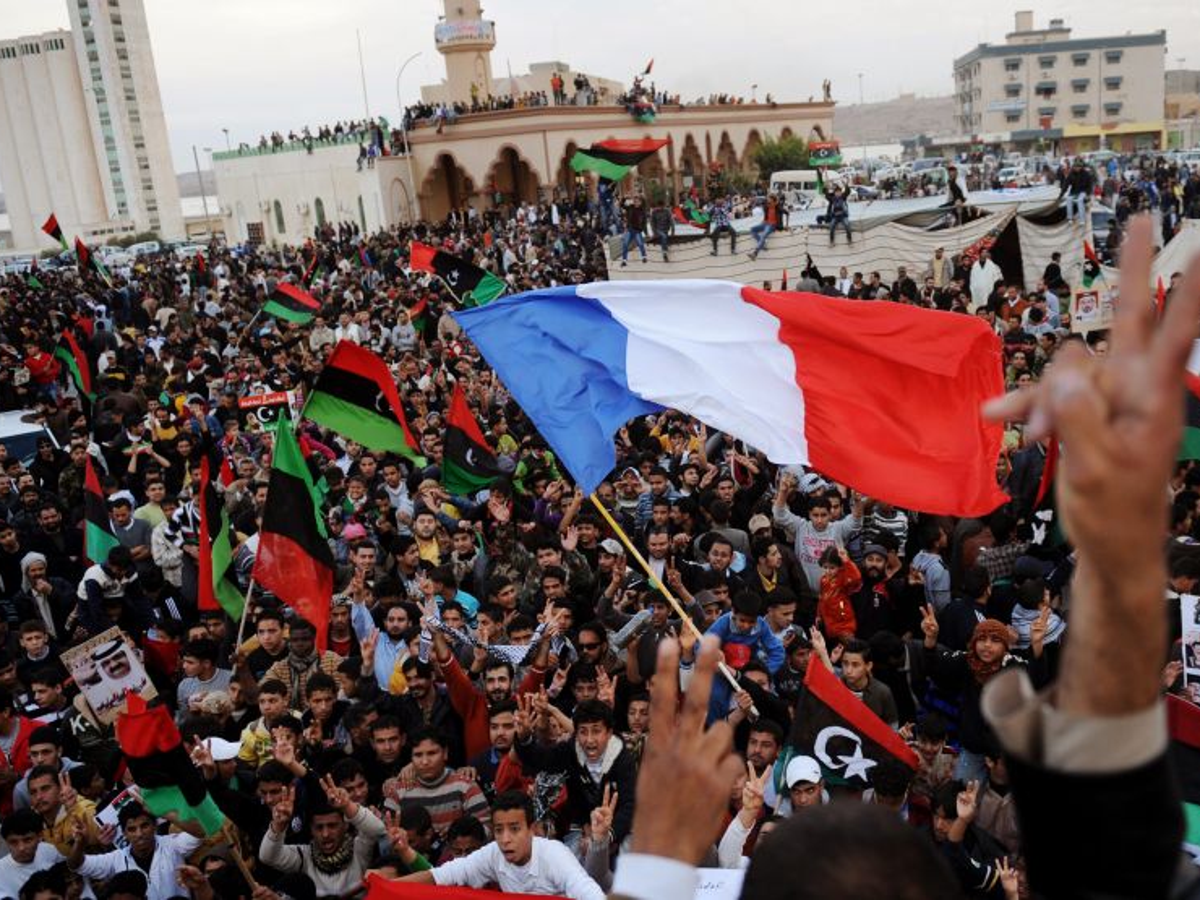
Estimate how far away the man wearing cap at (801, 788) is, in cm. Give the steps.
Edge pixels: (800, 754), (800, 809)
Real size ≈ 25.0 cm
Size in the image = 809 - 754 = 55 px
Focal length ≈ 1060 px
Distance = focal length × real size / size in the image = 1060 × 25.0 / 55 = 481.8 cm
